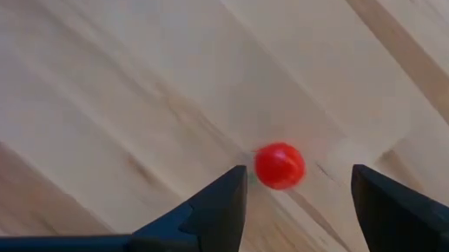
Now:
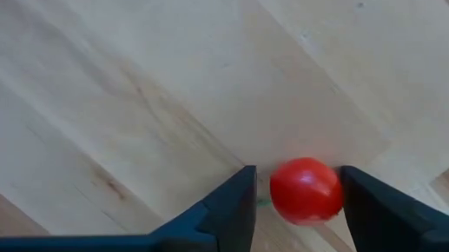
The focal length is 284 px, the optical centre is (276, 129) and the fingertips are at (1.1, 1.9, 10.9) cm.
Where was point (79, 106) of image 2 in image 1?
[121, 110]
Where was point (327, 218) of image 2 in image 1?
[296, 184]
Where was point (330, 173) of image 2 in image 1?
[298, 153]
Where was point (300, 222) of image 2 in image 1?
[276, 187]
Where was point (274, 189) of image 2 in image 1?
[257, 164]
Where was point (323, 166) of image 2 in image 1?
[293, 148]
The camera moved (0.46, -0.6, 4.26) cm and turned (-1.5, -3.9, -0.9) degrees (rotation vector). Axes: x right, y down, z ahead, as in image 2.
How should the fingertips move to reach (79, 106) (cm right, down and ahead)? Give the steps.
Same point in image 1: (121, 110)
Lens distortion: small
Without the rotation = (121, 110) rotated by (1.5, 3.9, 0.9) degrees = (145, 101)
Shift in x = 145 - 79 = 66 px
Pixels from centre = 145 - 276 = -131 px
Depth = (focal length × move right - pixels from centre × move ahead) / shift = (284 × 0.46 - (-131) × 4.26) / 66 = (130.64 - (-558.06)) / 66 = 688.7 / 66 = 10.4 cm
Right of the camera = (x - centre x) × depth / focal length = (79 - 276) × 10.4 / 284 = -7.2 cm
Down from the camera = (y - centre y) × depth / focal length = (106 - 129) × 10.4 / 284 = -0.8 cm
Offset = (right, down, depth) - fingertips = (-7.2, -0.8, 10.4) - (1.1, 1.9, 10.9) = (-8.3, -2.7, -0.5) cm
If I closed now, would that point be between the fingertips? no
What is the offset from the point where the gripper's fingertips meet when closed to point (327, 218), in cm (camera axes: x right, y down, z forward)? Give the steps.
Same point in image 1: (296, 184)
Lens distortion: small
Without the rotation = (296, 184) rotated by (1.5, 3.9, 0.9) degrees = (315, 177)
Shift in y = 177 - 218 = -41 px
Pixels from centre = 177 - 129 = 48 px
Depth = (focal length × move down - pixels from centre × move ahead) / shift = (284 × (-0.6) - 48 × 4.26) / (-41) = (-170.4 - 204.48) / (-41) = -374.88 / (-41) = 9.1 cm
Right of the camera = (x - centre x) × depth / focal length = (327 - 276) × 9.1 / 284 = 1.6 cm
Down from the camera = (y - centre y) × depth / focal length = (218 - 129) × 9.1 / 284 = 2.9 cm
Offset = (right, down, depth) - fingertips = (1.6, 2.9, 9.1) - (1.1, 1.9, 10.9) = (0.5, 1.0, -1.8) cm
If I closed now, would that point be between the fingertips? yes
